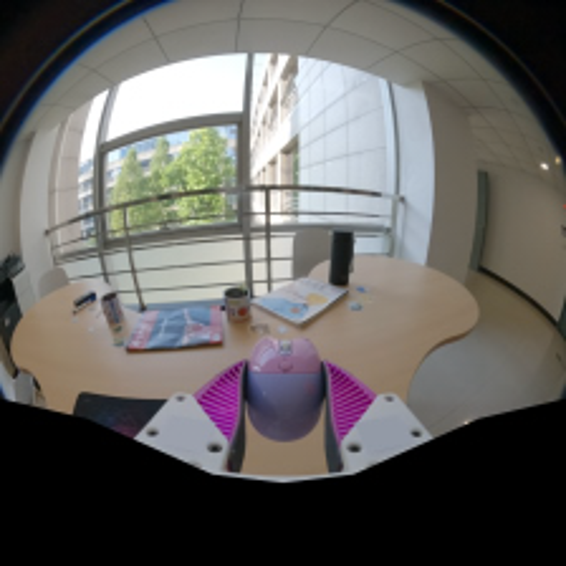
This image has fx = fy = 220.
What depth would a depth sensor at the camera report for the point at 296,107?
Approximately 4.28 m.
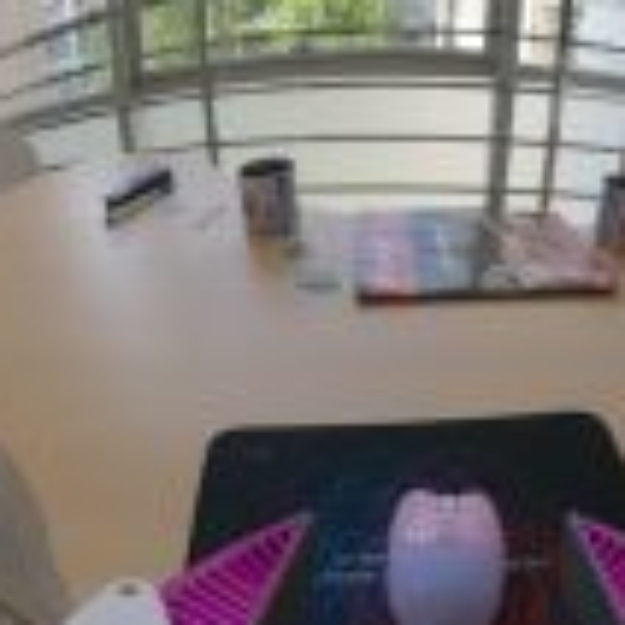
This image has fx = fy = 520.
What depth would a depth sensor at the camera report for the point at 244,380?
Approximately 0.44 m.
